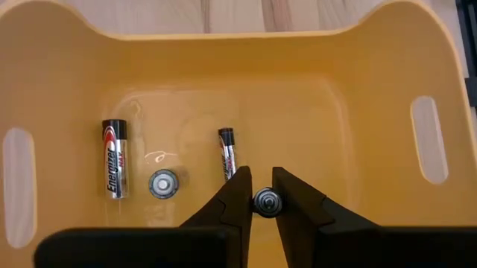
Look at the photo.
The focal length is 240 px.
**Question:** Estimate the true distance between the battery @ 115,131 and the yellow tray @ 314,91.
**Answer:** Close to 14.4 cm.

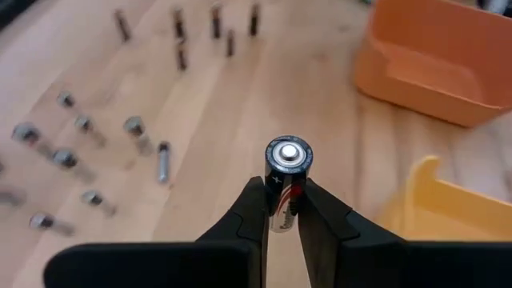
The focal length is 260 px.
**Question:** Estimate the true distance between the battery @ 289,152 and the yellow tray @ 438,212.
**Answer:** Close to 26.7 cm.

